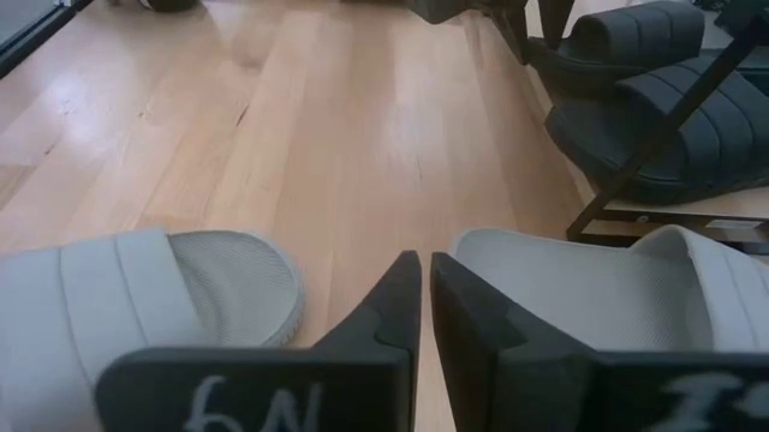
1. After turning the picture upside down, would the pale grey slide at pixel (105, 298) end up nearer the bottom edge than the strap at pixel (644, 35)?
no
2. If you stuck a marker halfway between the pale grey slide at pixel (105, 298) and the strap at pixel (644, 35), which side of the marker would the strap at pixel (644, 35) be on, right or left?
right
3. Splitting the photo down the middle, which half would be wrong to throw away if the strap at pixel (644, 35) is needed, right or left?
right
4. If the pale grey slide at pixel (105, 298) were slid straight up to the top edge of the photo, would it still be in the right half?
no
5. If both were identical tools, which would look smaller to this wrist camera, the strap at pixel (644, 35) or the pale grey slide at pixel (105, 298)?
the strap
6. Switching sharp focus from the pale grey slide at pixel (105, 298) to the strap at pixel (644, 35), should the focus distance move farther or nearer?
farther
